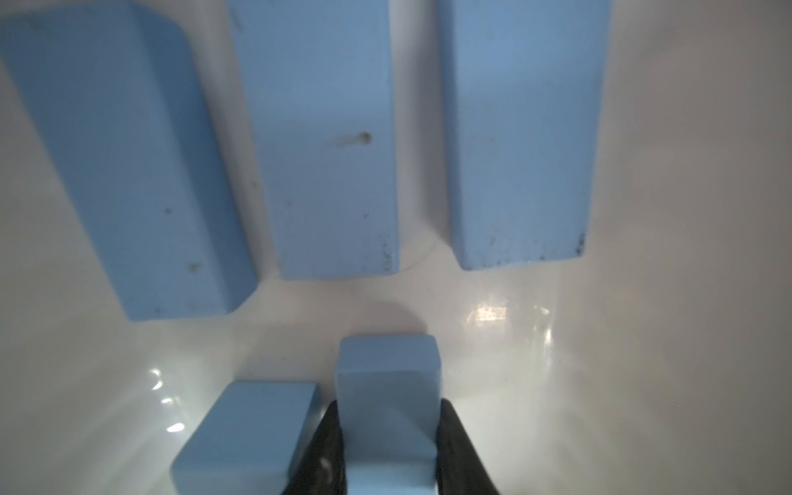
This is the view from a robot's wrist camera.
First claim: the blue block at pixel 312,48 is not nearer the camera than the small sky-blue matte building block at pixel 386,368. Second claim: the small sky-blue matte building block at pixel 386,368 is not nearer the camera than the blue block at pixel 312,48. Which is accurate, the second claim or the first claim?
the second claim

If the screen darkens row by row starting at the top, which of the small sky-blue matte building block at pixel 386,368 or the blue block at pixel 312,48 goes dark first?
the blue block

